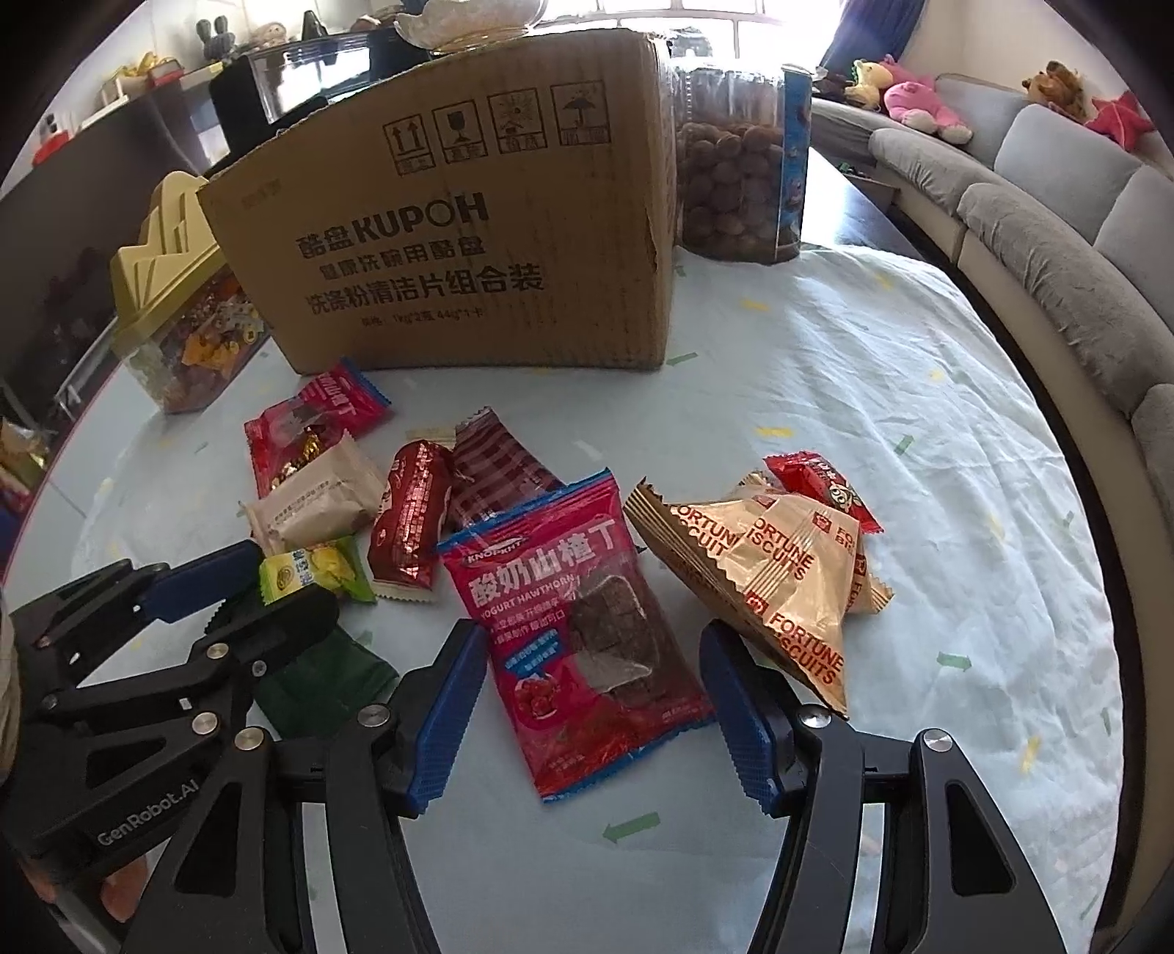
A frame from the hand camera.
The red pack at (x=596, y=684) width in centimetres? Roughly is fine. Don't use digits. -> five centimetres
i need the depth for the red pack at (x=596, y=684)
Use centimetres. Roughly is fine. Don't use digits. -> eleven centimetres
